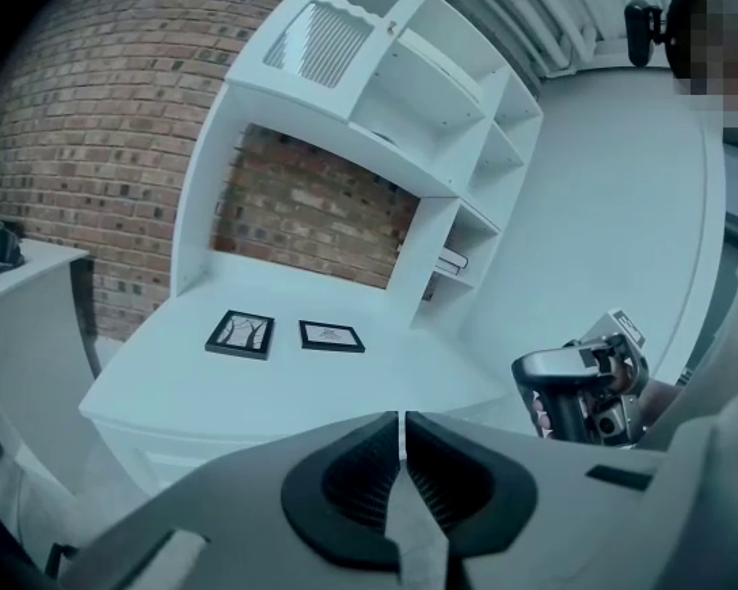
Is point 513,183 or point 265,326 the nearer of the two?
point 265,326

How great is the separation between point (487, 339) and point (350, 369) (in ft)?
2.19

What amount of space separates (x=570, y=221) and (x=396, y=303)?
0.82 m

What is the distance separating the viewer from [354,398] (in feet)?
1.13

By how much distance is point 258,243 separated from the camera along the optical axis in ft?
2.44

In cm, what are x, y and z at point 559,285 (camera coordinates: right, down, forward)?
(72.6, -5.1, 59.6)

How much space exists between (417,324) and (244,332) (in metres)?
0.63

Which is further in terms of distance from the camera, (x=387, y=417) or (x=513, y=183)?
(x=513, y=183)

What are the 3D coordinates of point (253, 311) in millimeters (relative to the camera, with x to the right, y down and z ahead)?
(-305, 39, 515)

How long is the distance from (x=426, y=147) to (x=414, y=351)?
81.2 centimetres

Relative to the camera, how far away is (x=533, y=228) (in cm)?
70.4

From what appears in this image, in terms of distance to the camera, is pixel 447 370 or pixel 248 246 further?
pixel 248 246

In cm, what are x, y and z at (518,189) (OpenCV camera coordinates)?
(61.4, -46.6, 68.8)

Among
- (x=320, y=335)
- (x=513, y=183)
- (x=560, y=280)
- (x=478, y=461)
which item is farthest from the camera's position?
(x=513, y=183)

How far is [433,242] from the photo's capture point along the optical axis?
69.7 cm

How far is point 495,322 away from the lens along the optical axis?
77.1cm

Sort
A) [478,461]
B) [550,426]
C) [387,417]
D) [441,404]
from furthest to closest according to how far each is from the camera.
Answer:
[441,404]
[550,426]
[387,417]
[478,461]

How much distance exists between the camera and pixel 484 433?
0.06m

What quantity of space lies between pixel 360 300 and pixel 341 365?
0.47m

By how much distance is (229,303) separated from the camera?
51.0cm

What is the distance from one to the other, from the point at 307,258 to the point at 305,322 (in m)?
0.37

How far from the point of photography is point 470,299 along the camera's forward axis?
0.81 metres

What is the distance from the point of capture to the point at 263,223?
72.6 cm
